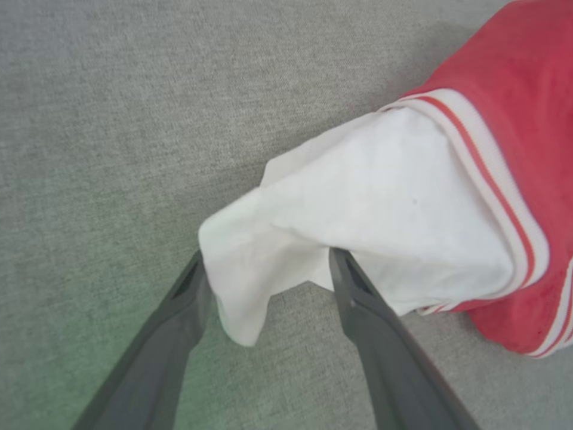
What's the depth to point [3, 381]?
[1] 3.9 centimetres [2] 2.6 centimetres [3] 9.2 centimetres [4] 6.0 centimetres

3

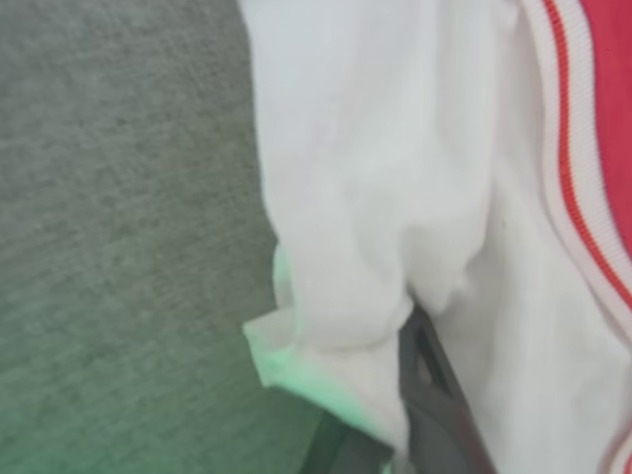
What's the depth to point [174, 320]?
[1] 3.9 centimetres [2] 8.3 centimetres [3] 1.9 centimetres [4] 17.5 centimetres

2

